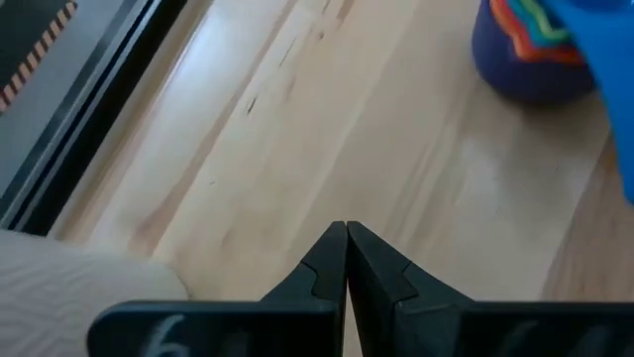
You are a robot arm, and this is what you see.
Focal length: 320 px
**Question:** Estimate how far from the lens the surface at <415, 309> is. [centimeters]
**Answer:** 5.3cm

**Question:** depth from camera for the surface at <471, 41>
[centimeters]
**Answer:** 20.9cm

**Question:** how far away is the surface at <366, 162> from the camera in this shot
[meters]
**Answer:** 0.208m

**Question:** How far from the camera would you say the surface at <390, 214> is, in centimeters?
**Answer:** 19.7cm

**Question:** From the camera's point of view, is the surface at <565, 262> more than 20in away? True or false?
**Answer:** False

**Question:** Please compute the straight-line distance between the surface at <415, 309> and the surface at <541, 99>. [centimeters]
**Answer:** 17.9cm

